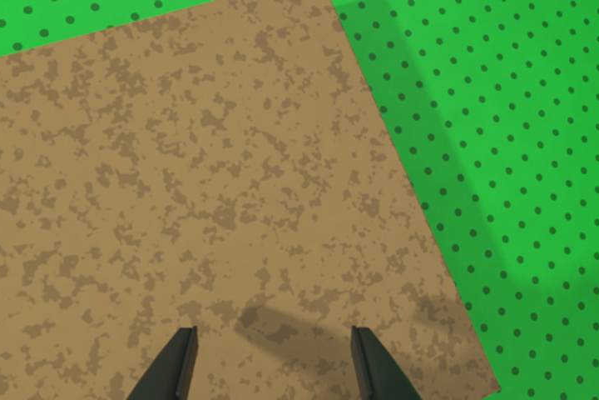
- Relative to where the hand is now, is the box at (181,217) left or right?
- left
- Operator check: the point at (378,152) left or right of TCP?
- right
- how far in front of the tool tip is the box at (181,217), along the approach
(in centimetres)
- 2.6 centimetres
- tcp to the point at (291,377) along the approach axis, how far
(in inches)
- 0.3 inches
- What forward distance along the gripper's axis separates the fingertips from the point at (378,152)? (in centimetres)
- 4.8 centimetres
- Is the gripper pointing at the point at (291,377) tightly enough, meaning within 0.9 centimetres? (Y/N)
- N
